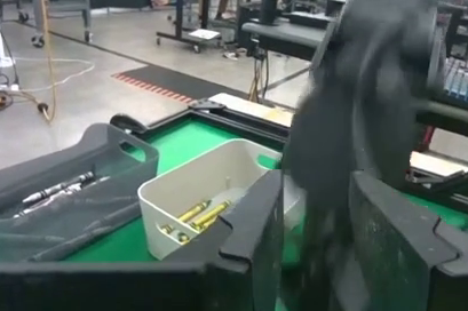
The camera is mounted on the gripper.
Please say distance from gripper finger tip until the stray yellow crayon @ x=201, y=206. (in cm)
42.2 cm
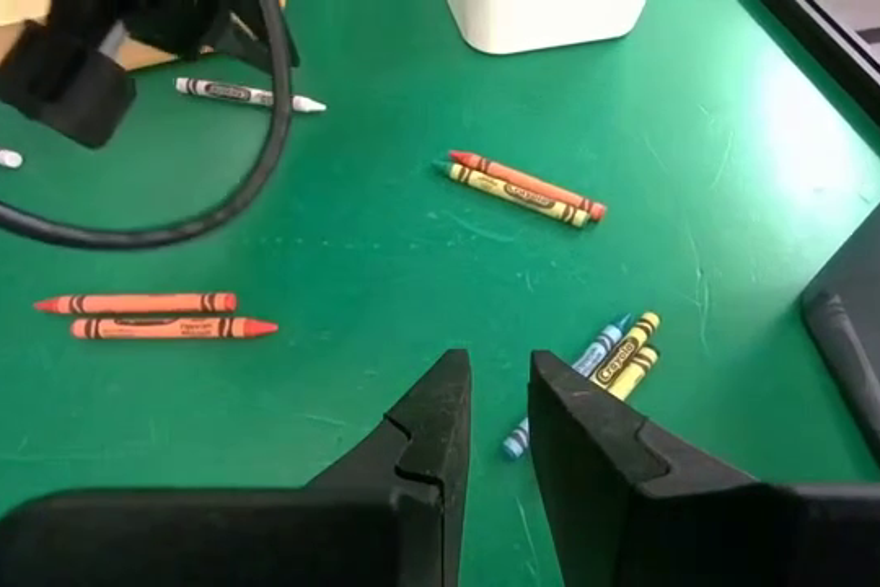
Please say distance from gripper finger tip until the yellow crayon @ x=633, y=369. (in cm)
14.6 cm
